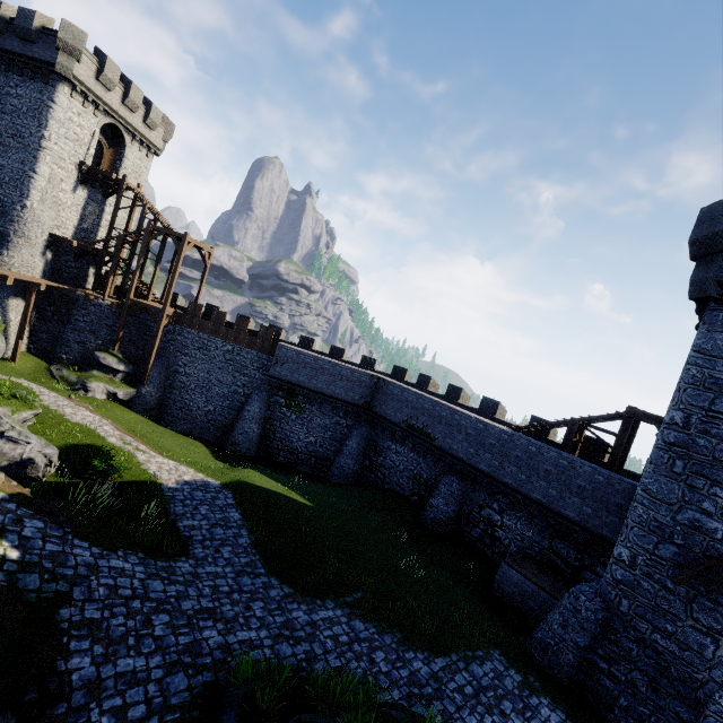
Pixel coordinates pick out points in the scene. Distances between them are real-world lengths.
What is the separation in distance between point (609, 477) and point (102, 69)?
41.0m

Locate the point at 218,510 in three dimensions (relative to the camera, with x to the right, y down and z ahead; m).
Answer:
(-6.05, 6.29, 15.30)

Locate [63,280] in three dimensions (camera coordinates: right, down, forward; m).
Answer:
(-24.06, -6.53, 29.22)

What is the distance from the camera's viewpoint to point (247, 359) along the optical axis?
2816 centimetres

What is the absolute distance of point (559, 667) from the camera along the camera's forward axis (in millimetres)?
12266

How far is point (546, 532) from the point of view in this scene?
1712 cm

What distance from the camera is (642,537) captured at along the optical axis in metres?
12.0

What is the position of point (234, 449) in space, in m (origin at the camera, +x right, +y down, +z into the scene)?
(-9.40, 6.47, 26.73)

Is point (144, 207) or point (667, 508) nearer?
point (667, 508)

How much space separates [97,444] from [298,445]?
13.5 m

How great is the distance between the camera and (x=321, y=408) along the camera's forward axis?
2761 centimetres

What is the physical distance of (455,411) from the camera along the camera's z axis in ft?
70.8

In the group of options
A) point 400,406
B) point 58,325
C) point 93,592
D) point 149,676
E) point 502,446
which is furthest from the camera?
point 58,325

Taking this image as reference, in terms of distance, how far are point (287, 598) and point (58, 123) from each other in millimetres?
33826

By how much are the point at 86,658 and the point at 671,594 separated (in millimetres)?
15892

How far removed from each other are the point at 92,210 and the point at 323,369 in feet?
78.0

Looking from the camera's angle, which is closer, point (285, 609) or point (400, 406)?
point (285, 609)

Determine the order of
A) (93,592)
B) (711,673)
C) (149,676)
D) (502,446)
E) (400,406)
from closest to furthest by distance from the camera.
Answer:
(149,676) < (93,592) < (711,673) < (502,446) < (400,406)

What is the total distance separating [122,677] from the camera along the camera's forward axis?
7.62 m

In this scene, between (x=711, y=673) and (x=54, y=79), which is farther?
(x=54, y=79)

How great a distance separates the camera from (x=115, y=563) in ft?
32.5

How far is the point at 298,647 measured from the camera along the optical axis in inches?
393

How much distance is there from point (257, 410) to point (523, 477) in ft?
61.2
